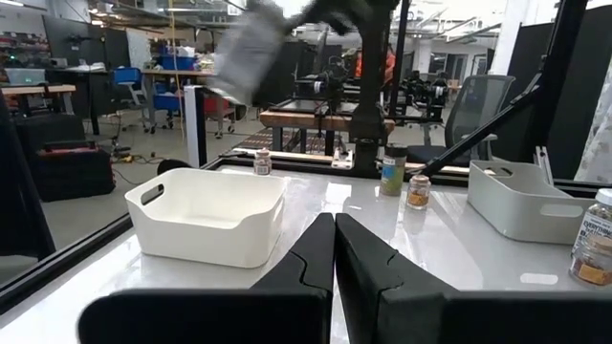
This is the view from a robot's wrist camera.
The side-to-side move that centers the gripper on the white tray at pixel (239, 225) is 9.0 cm to the left.
The axial distance from the jaws to the white tray at pixel (239, 225) is 22.0 cm.
